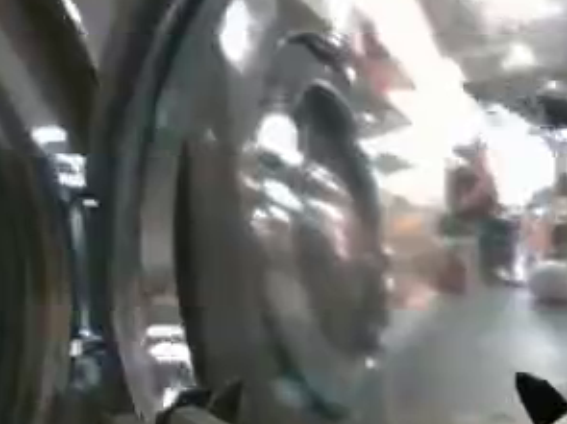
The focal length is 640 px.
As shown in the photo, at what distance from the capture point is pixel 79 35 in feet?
1.548

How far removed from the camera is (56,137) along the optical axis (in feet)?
1.557

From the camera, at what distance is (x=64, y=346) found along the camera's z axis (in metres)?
0.486

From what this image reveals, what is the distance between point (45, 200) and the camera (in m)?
0.478

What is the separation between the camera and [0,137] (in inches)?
18.12

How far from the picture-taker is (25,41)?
1.485ft

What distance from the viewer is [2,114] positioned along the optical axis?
0.455 metres
